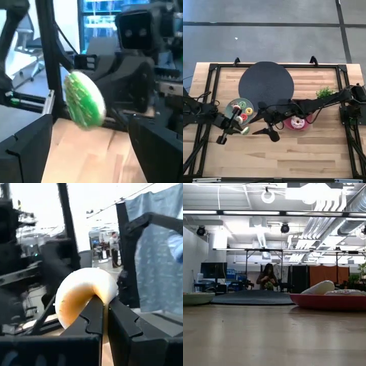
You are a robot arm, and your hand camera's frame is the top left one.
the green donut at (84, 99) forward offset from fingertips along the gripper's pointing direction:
0.015 metres.
